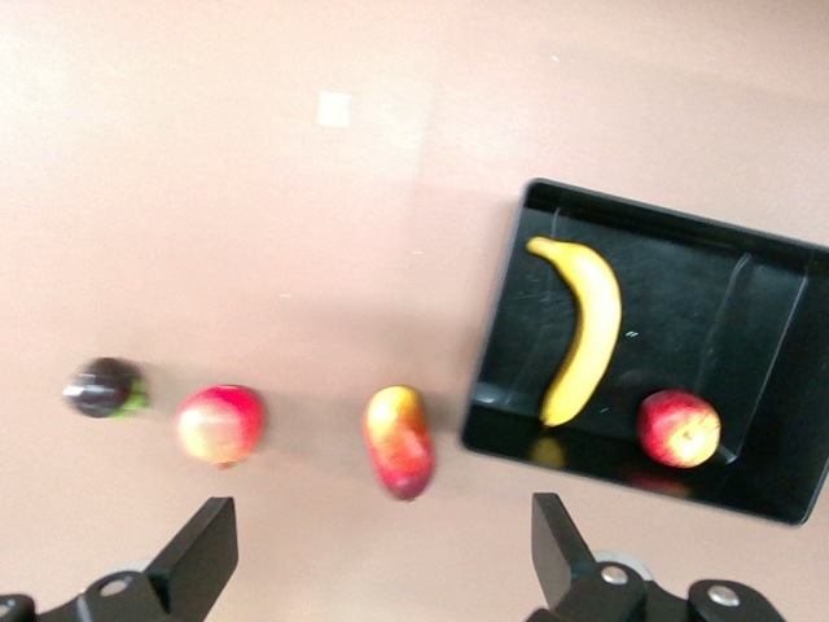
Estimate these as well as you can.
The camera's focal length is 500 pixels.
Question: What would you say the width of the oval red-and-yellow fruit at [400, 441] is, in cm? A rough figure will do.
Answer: 7

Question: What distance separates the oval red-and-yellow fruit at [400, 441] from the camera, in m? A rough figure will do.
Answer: 0.50

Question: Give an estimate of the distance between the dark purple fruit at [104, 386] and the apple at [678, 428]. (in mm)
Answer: 567

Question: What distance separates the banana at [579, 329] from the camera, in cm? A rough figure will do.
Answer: 52

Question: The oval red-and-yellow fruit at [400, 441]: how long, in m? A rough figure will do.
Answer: 0.12

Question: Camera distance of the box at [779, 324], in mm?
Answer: 508

